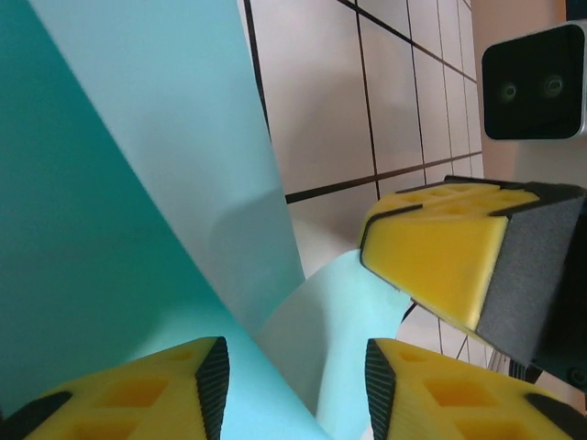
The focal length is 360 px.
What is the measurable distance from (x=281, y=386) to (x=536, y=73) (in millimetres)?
160

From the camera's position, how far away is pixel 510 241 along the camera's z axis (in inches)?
4.04

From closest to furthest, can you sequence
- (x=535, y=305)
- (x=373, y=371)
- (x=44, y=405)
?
(x=44, y=405) < (x=373, y=371) < (x=535, y=305)

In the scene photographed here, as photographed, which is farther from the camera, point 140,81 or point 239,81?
point 239,81

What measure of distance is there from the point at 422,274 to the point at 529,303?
0.122 ft

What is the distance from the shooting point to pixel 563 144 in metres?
0.151

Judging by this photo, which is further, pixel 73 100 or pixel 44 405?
pixel 73 100

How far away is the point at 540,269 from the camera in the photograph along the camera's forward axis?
0.112 m

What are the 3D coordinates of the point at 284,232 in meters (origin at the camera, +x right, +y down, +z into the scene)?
(-0.003, 0.004, 0.151)

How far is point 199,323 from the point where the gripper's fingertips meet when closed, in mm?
37

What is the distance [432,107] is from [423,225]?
26.3 cm

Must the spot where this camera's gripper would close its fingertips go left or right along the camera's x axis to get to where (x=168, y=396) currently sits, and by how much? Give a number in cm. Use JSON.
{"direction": "left", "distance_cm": 2.3}

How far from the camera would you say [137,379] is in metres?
0.071

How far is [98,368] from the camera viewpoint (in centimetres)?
8.9

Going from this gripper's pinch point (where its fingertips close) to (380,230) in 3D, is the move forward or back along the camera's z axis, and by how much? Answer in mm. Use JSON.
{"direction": "forward", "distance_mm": 22}

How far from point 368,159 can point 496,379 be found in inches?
6.42

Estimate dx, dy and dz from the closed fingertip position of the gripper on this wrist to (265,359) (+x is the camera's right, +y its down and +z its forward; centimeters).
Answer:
(-1.1, 1.8, 4.4)

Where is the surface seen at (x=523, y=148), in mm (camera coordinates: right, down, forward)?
(107, -34, 166)

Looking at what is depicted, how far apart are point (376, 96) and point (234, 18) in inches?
4.91

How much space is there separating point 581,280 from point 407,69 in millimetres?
212

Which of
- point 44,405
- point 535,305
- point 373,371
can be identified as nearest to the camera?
point 44,405

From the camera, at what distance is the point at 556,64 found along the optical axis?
136 millimetres

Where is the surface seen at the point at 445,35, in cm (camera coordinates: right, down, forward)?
(16.4, -20.0, 38.4)

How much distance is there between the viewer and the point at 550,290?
0.117 meters

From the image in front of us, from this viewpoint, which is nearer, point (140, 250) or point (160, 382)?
point (160, 382)

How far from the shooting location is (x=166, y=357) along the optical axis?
0.258 ft

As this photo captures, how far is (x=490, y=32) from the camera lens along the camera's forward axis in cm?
55.3
